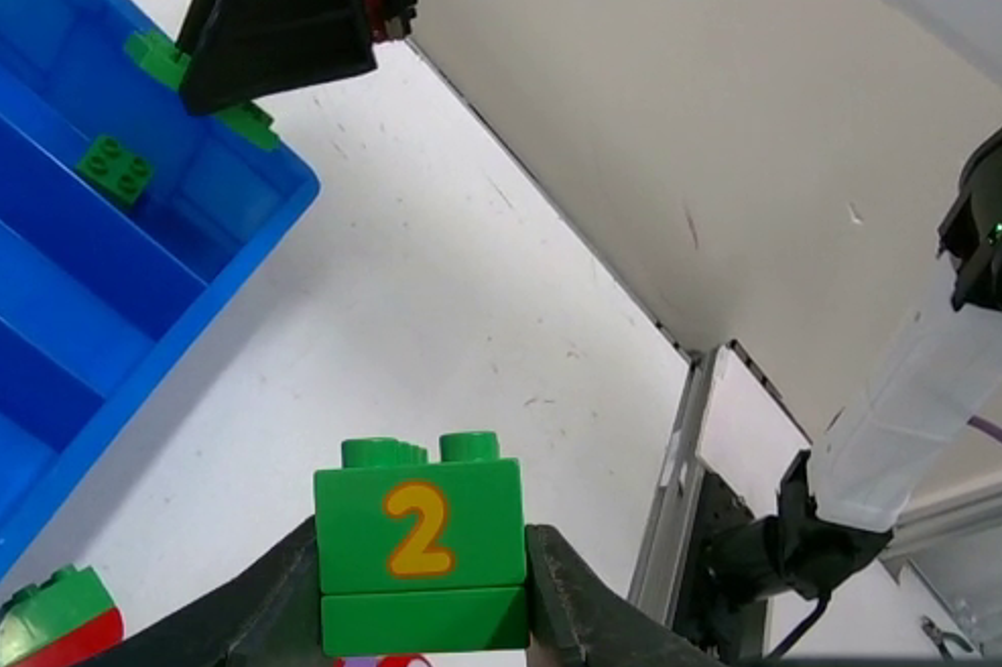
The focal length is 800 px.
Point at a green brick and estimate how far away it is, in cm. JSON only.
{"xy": [468, 493], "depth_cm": 12.1}
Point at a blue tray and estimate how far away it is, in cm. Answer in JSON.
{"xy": [43, 299], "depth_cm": 37.8}
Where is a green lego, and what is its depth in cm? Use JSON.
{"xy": [112, 167], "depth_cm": 41.2}
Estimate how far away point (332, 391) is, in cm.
48.2
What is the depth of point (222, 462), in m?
0.413
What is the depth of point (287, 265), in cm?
50.1
